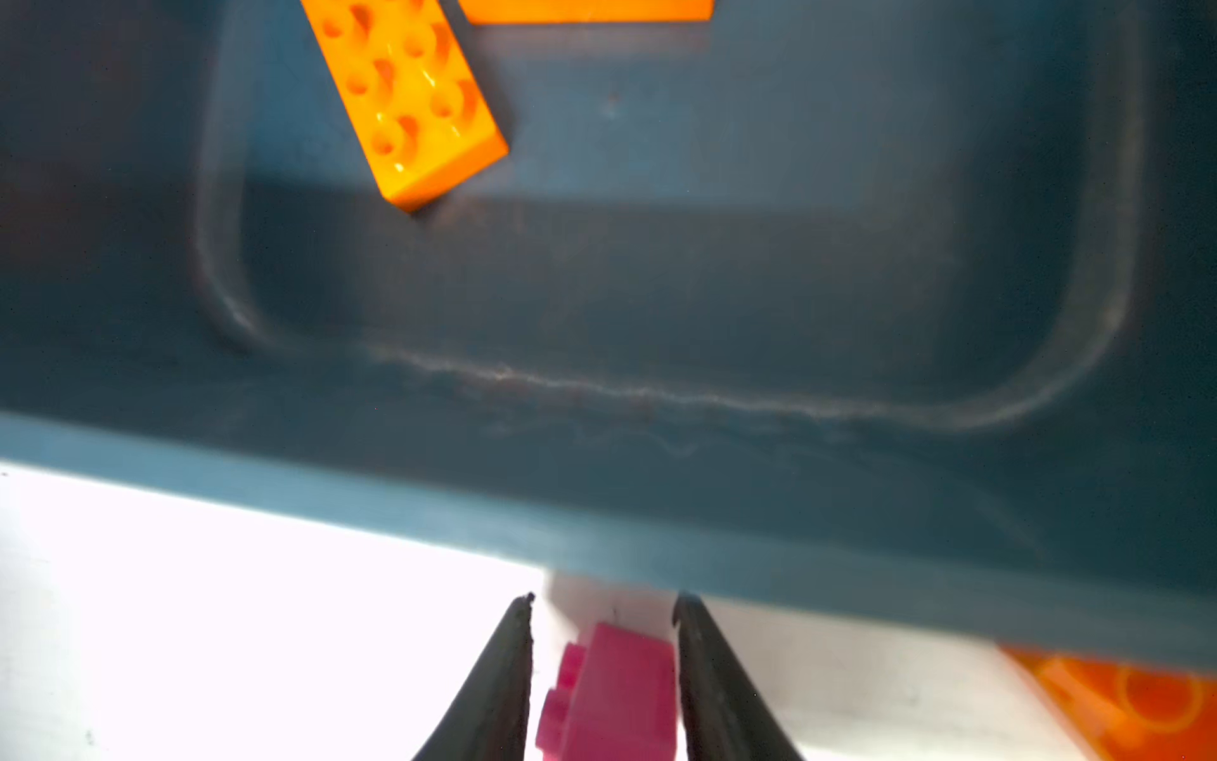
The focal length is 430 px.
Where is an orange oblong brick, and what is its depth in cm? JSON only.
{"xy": [424, 125], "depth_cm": 10.3}
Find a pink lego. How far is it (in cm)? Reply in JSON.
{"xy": [610, 704], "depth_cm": 8.0}
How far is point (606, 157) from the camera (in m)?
0.107
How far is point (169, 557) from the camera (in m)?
0.121
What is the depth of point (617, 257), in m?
0.105
